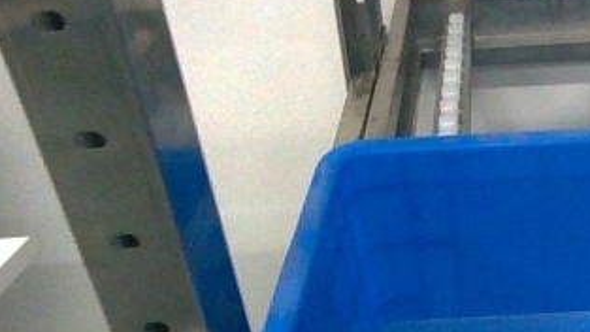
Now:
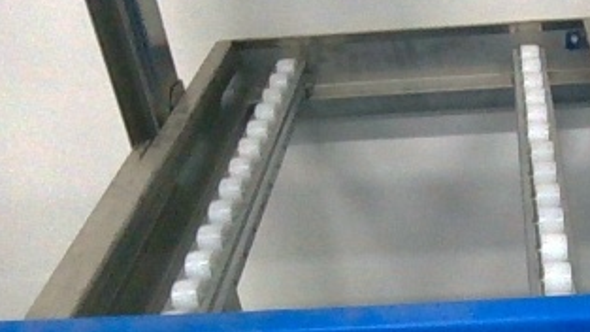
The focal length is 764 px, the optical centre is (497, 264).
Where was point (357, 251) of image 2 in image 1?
hidden
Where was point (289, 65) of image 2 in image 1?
[460, 18]
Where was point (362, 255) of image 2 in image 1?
hidden
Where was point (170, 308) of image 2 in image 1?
hidden
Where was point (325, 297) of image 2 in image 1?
hidden
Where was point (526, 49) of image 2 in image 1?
out of view
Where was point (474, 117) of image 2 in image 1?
out of view
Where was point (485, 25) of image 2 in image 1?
out of view
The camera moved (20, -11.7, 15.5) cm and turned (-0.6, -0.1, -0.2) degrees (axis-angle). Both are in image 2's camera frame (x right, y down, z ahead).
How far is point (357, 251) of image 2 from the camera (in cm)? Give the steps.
Match in image 1: hidden, so can't triangulate
Depth ≈ 109.4 cm
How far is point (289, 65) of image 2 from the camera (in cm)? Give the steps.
Match in image 1: (460, 18)
Lens distortion: small
Without the rotation = (460, 18) rotated by (0.6, 0.1, 0.2) degrees = (462, 9)
Shift in x = 462 - 289 = 173 px
Pixels from centre = 462 - 497 = -35 px
Depth = (focal length * move right - pixels from centre * move ahead) / shift = (764 * 20 - (-35) * 15.5) / 173 = (15280 - (-542.5)) / 173 = 15822.5 / 173 = 91.5 cm
